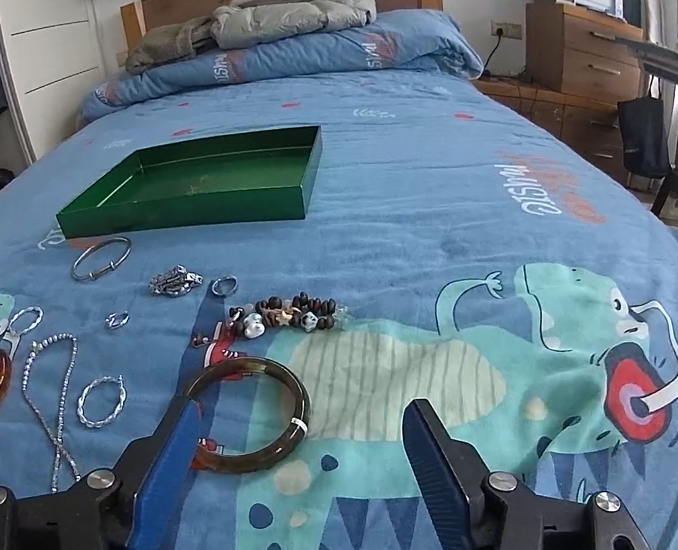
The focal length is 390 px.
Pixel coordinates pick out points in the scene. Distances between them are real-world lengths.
- straight-line distance the spot at [212, 276] to the spot at [188, 15]: 73.3 inches
- distance between the spot at [169, 200] and the spot at [146, 74]: 50.1 inches
- the spot at [146, 74] z distance from camera: 48.6 inches
- distance camera to the spot at [212, 276]: 11.8 inches
- the spot at [169, 200] distance from viewpoint: 14.0 inches
- farther object (the spot at [503, 98] | the spot at [277, 123]): The spot at [503, 98]
